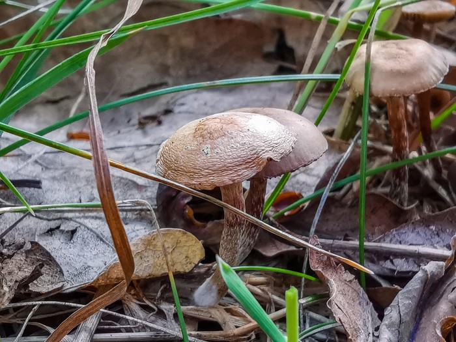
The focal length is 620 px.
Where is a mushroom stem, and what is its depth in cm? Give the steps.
Location: (226, 246)
Edges: (209, 305), (242, 184)
Size in pixels = sqrt((242 - 209)**2 + (305 - 184)**2) = 125 px
Real size ~ 3.4 cm
Distance from the camera = focal length * real size / size in pixels = 620 * 3.4 / 125 = 16.9 cm
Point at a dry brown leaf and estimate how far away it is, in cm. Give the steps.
Location: (155, 256)
Edges: (91, 284), (200, 242)
Size in pixels = sqrt((200 - 91)**2 + (284 - 242)**2) = 117 px
Real size ~ 3.1 cm
Distance from the camera = focal length * real size / size in pixels = 620 * 3.1 / 117 = 16.4 cm
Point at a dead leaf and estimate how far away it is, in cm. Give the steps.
Location: (348, 217)
Edges: (283, 224), (406, 213)
Size in pixels = sqrt((406 - 283)**2 + (224 - 213)**2) = 123 px
Real size ~ 3.7 cm
Distance from the camera = focal length * real size / size in pixels = 620 * 3.7 / 123 = 18.7 cm
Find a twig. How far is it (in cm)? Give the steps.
Location: (389, 249)
Edges: (320, 242), (450, 254)
Size in pixels = sqrt((450 - 320)**2 + (254 - 242)**2) = 131 px
Real size ~ 3.5 cm
Distance from the camera = focal length * real size / size in pixels = 620 * 3.5 / 131 = 16.6 cm
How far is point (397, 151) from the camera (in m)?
0.198
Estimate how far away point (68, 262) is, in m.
0.171
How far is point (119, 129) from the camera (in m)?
0.251
